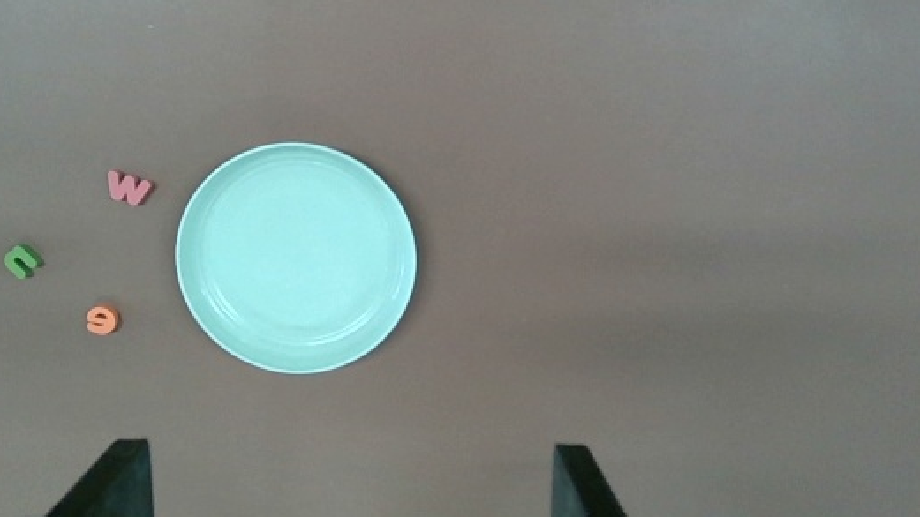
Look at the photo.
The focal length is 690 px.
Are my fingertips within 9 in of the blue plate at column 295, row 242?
No
